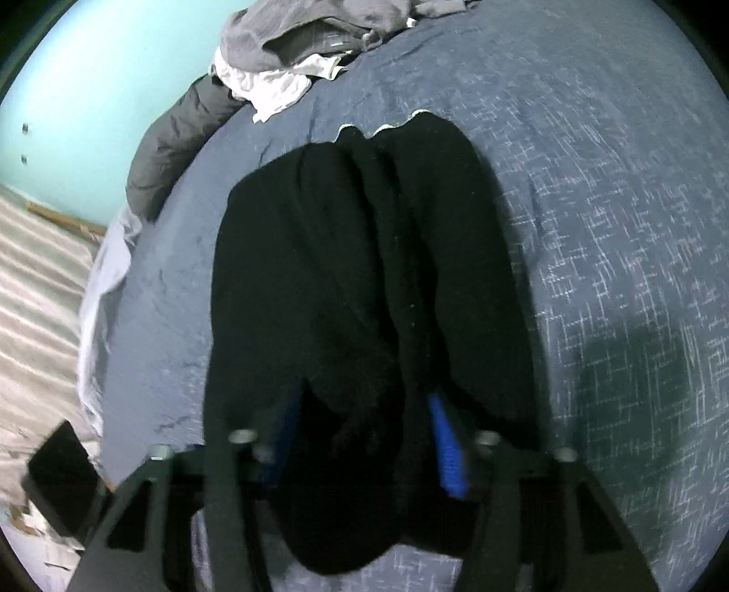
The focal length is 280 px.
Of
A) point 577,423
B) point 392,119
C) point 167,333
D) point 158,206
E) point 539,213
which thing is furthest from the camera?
point 158,206

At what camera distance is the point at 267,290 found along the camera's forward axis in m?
0.175

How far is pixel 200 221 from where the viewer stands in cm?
43.7

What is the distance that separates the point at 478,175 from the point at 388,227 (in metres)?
0.070

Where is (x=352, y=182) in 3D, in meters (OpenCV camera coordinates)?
(-0.008, -0.082, 0.163)

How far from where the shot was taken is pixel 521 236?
0.452 feet

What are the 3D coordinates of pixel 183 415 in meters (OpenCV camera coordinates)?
(-0.242, 0.136, 0.299)

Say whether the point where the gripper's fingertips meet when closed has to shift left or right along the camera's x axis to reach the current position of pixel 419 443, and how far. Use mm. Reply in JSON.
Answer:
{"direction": "right", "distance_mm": 24}

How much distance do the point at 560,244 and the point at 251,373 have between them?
198 mm

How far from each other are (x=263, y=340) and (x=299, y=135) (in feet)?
0.998

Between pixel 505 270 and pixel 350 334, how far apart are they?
0.087m

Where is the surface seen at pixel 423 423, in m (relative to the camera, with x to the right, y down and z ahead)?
(0.027, 0.051, 0.120)

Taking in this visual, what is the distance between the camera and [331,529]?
0.102 meters

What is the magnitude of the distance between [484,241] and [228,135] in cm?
72.6

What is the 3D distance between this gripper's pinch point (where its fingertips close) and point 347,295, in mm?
50

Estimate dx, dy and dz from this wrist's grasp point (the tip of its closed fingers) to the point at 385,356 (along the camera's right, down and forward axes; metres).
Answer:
(0.009, -0.015, 0.006)

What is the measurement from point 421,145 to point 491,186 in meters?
0.055

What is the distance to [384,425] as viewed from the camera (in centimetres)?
12.7

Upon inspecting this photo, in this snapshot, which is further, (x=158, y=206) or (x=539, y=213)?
(x=158, y=206)

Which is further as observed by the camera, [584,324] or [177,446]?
[177,446]

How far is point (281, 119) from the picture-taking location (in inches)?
15.54

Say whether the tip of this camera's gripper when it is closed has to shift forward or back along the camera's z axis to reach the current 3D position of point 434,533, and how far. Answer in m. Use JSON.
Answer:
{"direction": "back", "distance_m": 0.024}

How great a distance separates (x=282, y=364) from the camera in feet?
0.498

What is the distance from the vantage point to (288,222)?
179mm

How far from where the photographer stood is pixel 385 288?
14.1 centimetres

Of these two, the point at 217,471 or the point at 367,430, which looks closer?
the point at 217,471

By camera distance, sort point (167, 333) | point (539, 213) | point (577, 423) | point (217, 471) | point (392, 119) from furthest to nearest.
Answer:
point (167, 333) > point (392, 119) > point (539, 213) > point (577, 423) > point (217, 471)
